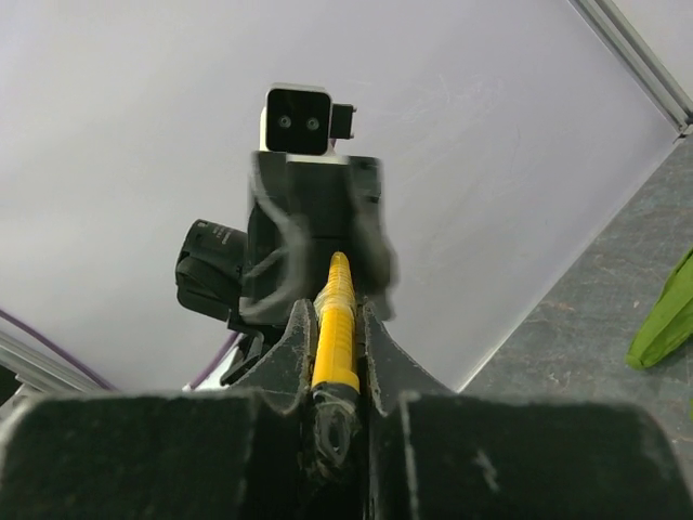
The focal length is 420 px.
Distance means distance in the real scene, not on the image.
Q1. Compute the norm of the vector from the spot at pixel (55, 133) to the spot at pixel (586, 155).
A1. 860 mm

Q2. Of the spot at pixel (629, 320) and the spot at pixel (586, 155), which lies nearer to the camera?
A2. The spot at pixel (629, 320)

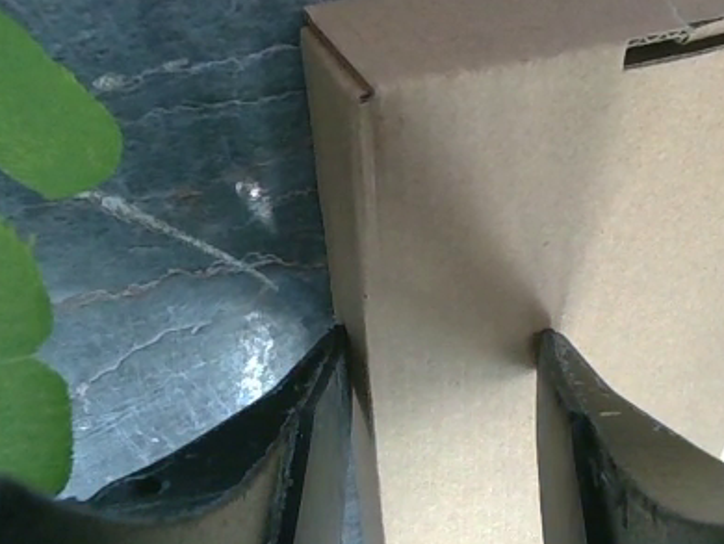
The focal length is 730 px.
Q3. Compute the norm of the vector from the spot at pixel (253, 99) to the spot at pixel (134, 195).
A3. 25 mm

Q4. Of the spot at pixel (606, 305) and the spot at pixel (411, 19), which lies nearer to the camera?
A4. The spot at pixel (411, 19)

